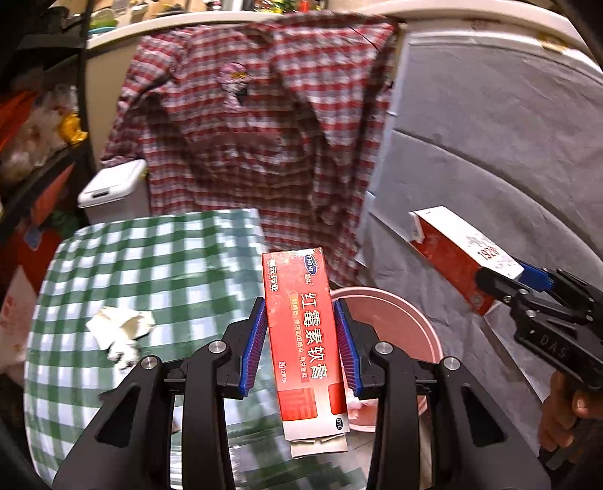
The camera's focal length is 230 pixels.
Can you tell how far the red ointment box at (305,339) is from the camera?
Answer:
About 0.104 m.
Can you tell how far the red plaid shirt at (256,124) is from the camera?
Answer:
About 0.562 m.
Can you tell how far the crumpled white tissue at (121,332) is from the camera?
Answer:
About 0.221 m.
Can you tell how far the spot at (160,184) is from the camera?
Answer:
About 0.661 m.
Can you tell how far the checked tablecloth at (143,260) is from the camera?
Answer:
About 0.334 m.
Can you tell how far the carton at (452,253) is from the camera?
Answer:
About 0.171 m.
